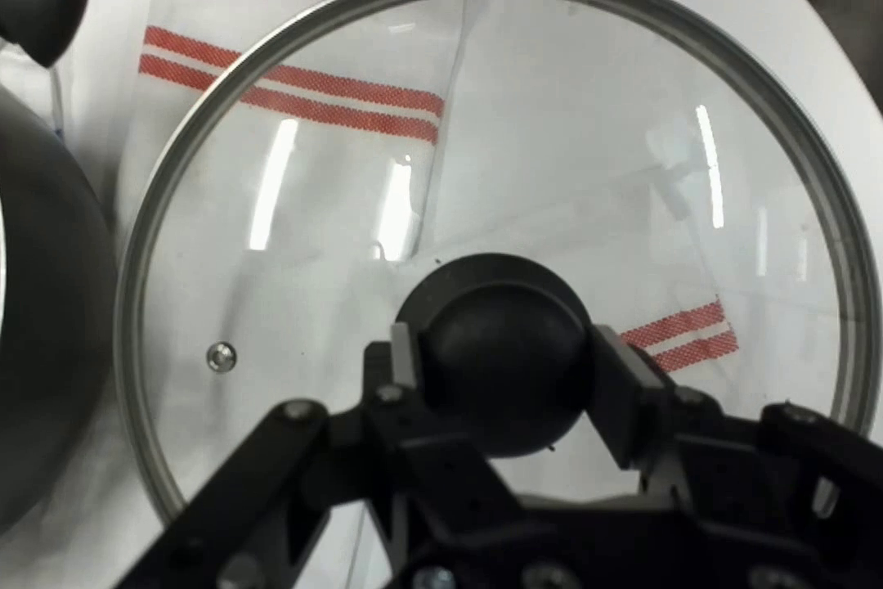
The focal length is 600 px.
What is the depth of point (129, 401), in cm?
20.6
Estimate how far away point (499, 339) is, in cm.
15.4
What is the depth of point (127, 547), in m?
0.279
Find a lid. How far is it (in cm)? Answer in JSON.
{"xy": [562, 133], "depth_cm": 29.8}
